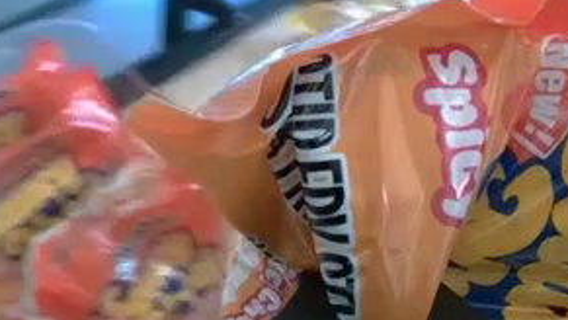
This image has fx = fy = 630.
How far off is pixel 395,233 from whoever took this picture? 0.084 metres
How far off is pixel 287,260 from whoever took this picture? 0.103 metres
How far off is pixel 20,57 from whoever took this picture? 0.369 metres
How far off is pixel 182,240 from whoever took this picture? 0.315 metres
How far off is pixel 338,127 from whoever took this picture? 0.086 metres
